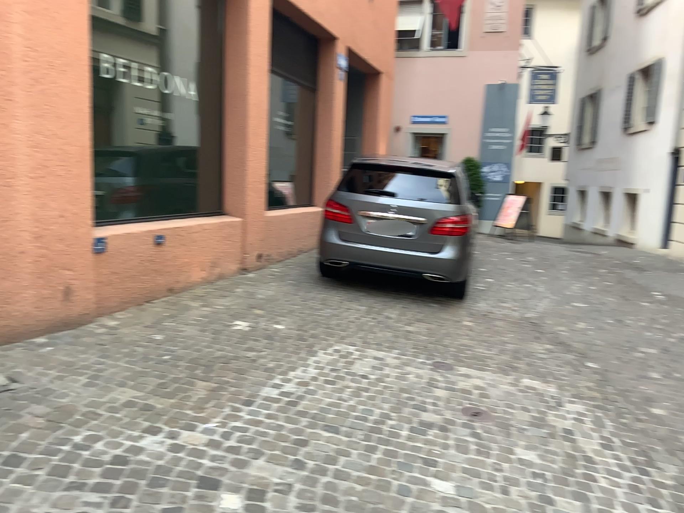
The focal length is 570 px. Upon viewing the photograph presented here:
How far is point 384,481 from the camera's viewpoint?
2.61 metres

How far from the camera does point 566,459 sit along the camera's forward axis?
3.05 m

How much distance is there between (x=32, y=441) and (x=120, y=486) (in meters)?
0.52

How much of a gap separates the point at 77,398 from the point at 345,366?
174cm

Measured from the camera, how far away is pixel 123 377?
11.0 ft

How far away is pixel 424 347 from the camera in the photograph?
464 centimetres

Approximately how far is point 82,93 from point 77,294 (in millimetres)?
1389

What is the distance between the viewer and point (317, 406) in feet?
10.8

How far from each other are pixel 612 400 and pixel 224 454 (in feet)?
9.19

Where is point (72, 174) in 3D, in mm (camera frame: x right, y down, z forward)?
(-1798, -565, 3861)

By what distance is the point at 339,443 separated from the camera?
114 inches

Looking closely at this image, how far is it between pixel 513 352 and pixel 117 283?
328 centimetres

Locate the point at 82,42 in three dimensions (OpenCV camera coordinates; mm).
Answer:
(-1693, -1429, 3789)

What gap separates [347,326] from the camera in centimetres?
495

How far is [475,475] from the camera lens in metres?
2.77

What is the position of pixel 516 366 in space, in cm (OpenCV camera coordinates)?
(140, 86, 445)

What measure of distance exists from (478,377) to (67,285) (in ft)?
9.79

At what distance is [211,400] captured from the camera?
318cm
